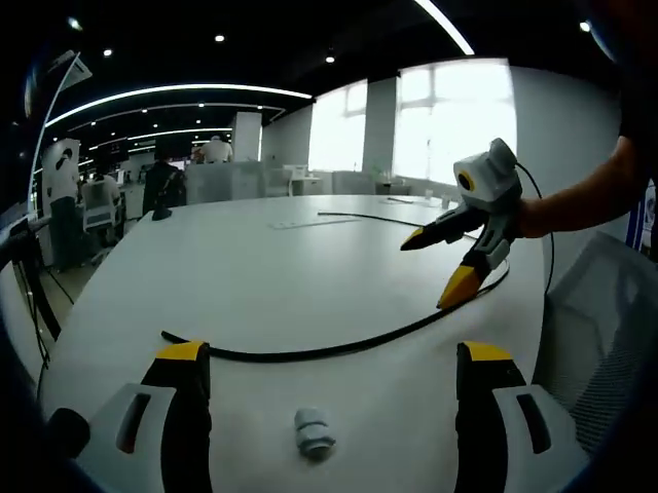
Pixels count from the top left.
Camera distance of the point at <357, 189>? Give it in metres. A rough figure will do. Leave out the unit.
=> 2.34
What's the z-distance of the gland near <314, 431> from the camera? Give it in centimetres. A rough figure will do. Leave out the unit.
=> 9
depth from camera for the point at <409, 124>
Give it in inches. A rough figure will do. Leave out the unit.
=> 103
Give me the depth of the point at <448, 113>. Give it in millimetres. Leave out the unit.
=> 2072
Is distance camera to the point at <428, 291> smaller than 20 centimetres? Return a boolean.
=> False
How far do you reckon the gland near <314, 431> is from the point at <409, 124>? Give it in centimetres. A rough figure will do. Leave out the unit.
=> 332
